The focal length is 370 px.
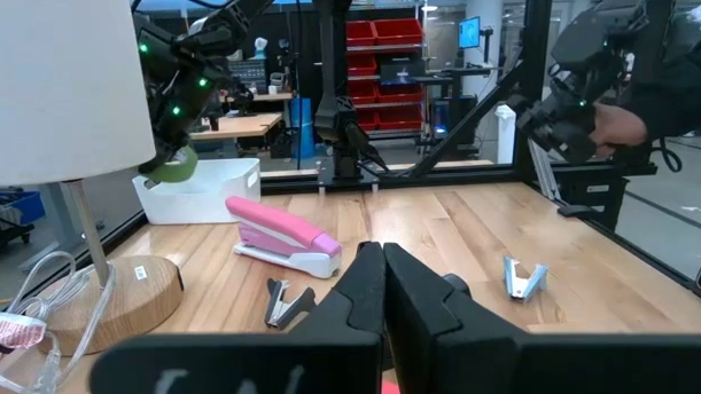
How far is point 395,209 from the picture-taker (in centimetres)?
66.6

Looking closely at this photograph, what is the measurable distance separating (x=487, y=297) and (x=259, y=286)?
0.261m

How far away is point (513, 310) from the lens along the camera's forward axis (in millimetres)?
379

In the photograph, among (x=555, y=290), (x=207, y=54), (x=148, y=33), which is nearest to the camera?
(x=555, y=290)

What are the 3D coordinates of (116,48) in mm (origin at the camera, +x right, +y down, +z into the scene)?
(-200, -127, 315)

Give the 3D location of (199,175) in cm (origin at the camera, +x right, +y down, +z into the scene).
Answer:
(-30.0, -4.2, 73.4)

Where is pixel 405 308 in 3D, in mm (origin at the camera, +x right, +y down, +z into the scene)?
(11, 23, 76)

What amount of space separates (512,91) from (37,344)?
31.03 inches

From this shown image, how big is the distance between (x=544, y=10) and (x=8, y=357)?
87.6 centimetres

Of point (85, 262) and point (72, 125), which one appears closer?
point (72, 125)

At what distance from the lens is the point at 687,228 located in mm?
2322

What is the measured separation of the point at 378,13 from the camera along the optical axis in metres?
4.900

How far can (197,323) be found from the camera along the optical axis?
0.385 meters

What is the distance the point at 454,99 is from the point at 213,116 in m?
2.648

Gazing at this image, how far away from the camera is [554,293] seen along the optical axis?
1.321 feet

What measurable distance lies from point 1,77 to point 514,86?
743 millimetres

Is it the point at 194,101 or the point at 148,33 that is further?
the point at 194,101

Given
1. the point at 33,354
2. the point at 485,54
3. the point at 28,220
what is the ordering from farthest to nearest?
1. the point at 485,54
2. the point at 28,220
3. the point at 33,354

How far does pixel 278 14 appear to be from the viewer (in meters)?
4.816

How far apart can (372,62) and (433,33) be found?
0.912m

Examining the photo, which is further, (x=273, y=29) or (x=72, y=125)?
(x=273, y=29)

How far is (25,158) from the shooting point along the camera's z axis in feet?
0.929

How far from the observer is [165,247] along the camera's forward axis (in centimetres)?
55.8
